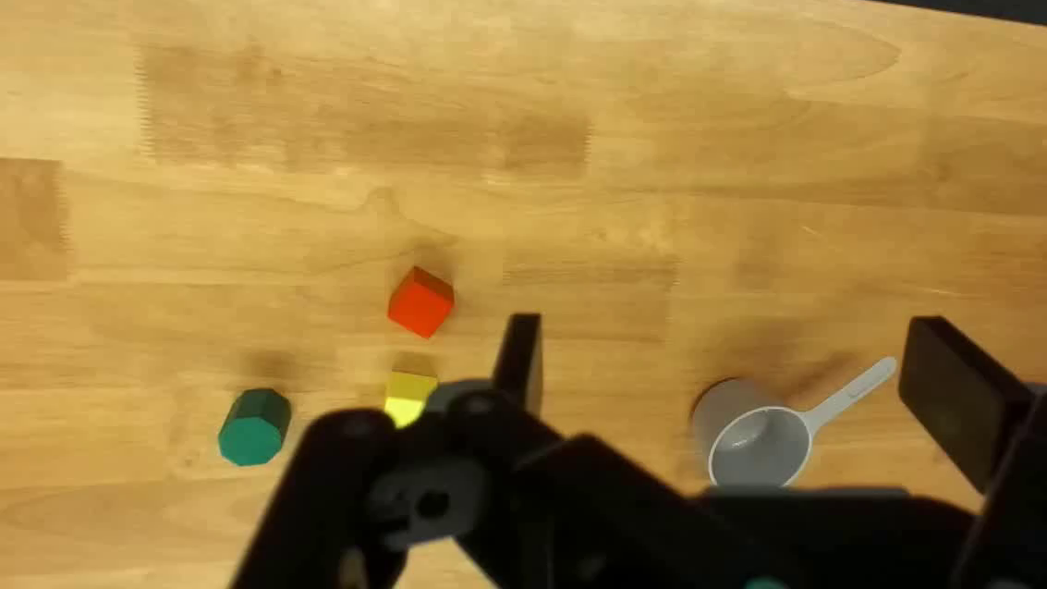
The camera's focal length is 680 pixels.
If the gray pot seen at [725, 409] is the target, which direction of camera turn would worsen the aim, left or right? Answer: left
If this image were projected onto a thin translucent screen, which side of the red-orange block seen at [420, 303] would the eight-sided green block seen at [253, 428] seem to be on, left or right, to someone standing behind the screen? Answer: right
Which is safer from a crop that removes the bottom part of the photo, the eight-sided green block seen at [253, 428] or the red-orange block seen at [420, 303]? Answer: the red-orange block
To slide the red-orange block seen at [420, 303] toward the eight-sided green block seen at [253, 428], which way do I push it, right or left, from the camera's view? Answer: left
